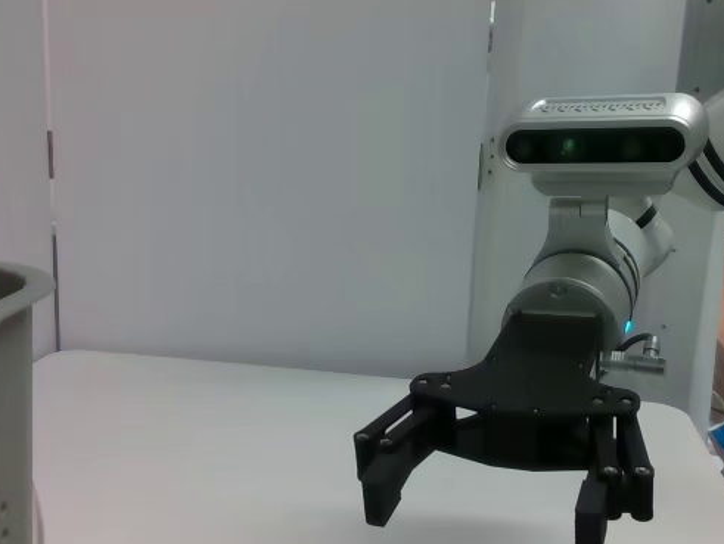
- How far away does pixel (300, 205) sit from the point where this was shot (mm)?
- Its depth is about 842 mm.
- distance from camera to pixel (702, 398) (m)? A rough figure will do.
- 1.76 m, roughly.
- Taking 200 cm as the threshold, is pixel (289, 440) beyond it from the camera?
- No.
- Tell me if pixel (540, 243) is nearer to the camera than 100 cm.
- Yes.
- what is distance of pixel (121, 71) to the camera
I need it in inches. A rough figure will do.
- Roughly 33 in.
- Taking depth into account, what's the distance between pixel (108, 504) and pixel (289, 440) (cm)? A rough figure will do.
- Best guess: 15 cm.
